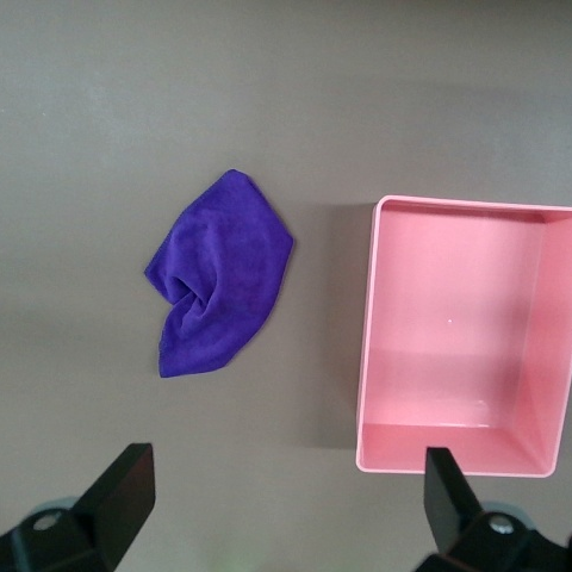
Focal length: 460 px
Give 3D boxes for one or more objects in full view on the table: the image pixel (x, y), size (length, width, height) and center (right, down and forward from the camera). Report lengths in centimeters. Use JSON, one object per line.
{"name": "purple cloth", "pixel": [221, 266], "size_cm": [26.4, 15.7, 2.9], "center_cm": [-9.3, -0.1, 58.7]}

